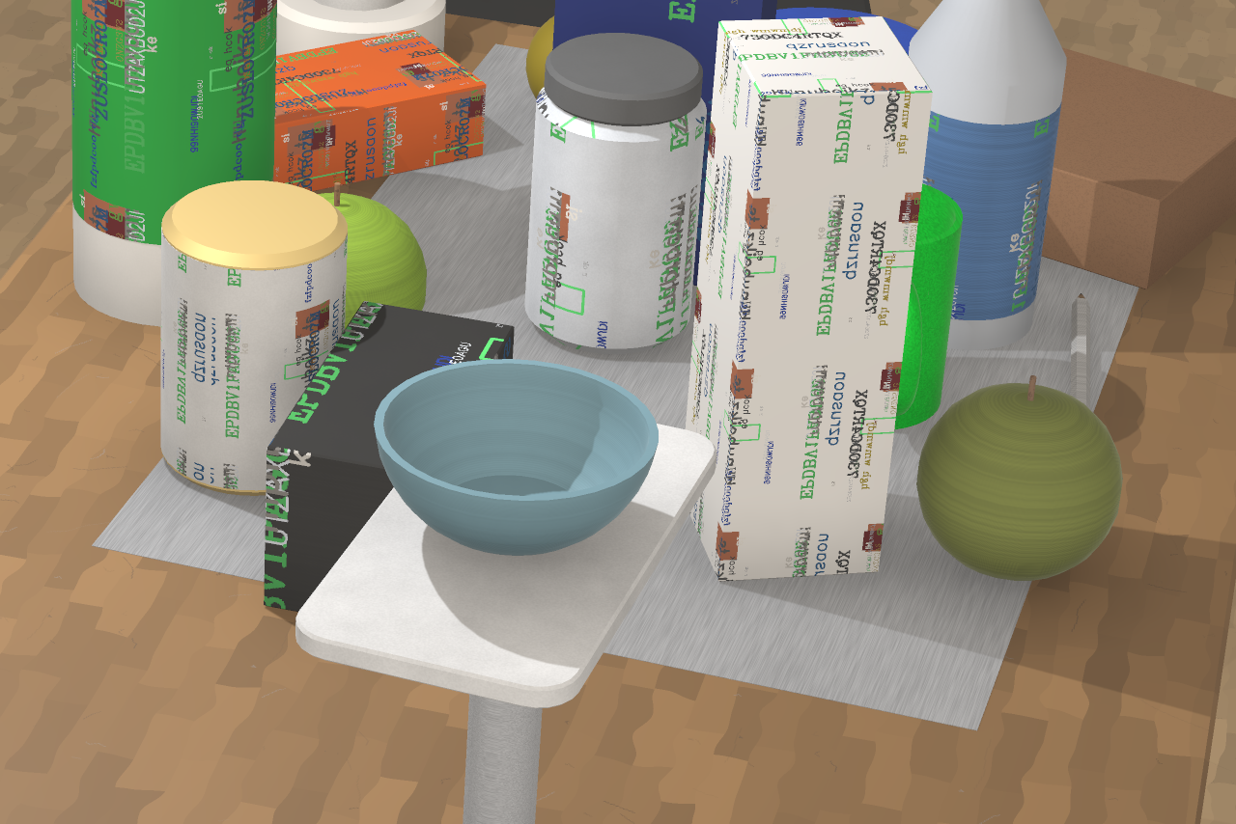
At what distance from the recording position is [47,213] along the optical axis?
365.6cm

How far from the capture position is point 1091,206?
173.4 cm

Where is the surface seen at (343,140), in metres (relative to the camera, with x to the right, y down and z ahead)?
(-0.129, -0.128, 1.766)

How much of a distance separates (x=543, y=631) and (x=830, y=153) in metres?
0.301

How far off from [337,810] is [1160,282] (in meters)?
0.572

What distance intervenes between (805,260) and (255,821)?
0.299 meters

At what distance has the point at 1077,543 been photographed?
147.4cm

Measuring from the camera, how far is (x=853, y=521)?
1489 millimetres

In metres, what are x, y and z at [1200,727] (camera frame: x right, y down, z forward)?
(0.220, 0.119, 1.422)

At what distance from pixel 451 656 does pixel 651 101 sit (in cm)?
48.1

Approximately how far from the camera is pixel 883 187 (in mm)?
1416

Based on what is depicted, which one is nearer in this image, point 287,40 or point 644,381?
point 644,381

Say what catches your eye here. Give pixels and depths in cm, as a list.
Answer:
- jar [615, 193]: 160.4 cm
- can [243, 322]: 148.2 cm

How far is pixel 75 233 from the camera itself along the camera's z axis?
1657 mm

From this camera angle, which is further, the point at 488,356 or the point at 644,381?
the point at 644,381

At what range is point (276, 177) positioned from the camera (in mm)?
1755

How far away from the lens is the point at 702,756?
1384mm

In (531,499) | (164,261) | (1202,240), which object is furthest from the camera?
(1202,240)
